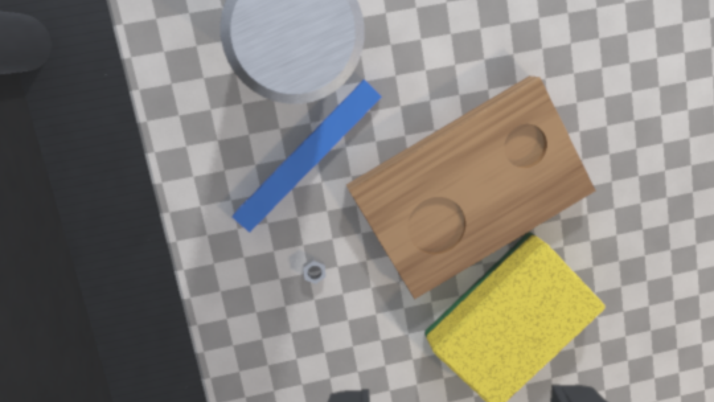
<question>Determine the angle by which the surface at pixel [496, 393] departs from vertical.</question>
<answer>90°</answer>
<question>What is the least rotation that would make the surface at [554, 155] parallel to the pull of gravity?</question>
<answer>90°</answer>
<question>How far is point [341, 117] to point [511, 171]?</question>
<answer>105 millimeters</answer>
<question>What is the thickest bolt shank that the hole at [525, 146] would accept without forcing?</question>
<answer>26 millimeters</answer>
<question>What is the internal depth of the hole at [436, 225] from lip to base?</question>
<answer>3 millimeters</answer>
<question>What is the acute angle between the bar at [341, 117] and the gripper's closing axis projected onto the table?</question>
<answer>44°</answer>
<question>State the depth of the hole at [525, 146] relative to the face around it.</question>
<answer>5 millimeters</answer>
